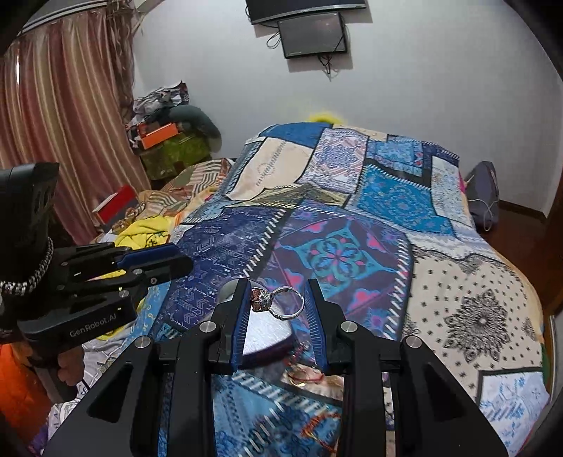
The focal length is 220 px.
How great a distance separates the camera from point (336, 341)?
7.4 centimetres

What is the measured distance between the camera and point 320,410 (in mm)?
155

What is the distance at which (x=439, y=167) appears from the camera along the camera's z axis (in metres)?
0.527

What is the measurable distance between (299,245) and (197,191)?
845 millimetres

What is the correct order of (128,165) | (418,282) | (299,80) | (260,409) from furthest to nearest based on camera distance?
(128,165) → (299,80) → (418,282) → (260,409)

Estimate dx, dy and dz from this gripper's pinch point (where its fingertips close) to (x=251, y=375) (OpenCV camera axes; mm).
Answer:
(-26, 114, 62)

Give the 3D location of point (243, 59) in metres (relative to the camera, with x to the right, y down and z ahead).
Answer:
(-0.223, -1.246, 1.181)

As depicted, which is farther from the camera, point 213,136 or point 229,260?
point 213,136

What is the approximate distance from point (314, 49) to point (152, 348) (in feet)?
4.802

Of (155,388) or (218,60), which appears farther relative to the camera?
(218,60)

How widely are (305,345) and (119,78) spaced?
8.066 feet

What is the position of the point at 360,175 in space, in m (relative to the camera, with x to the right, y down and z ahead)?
(0.244, -0.162, 0.572)

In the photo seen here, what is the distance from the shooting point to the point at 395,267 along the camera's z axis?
251 millimetres

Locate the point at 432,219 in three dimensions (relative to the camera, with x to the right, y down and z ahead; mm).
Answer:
(384, -33, 427)

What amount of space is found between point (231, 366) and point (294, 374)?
0.166 m

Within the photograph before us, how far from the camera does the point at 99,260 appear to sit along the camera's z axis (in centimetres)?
13.7

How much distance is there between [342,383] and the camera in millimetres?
174

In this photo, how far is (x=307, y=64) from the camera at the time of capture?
3.543ft

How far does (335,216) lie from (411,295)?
0.174 metres

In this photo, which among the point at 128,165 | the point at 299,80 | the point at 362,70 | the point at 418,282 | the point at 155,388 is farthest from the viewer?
the point at 128,165

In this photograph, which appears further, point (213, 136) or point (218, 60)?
point (213, 136)

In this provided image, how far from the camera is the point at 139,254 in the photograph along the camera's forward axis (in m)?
0.157

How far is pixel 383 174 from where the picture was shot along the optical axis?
56.5cm

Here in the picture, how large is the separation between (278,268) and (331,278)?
0.251ft

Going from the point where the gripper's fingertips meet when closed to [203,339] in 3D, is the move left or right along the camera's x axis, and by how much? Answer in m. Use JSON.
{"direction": "left", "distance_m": 0.028}

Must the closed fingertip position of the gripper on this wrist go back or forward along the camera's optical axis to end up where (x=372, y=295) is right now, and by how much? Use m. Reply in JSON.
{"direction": "forward", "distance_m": 0.110}

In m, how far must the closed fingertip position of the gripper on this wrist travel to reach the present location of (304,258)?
0.170
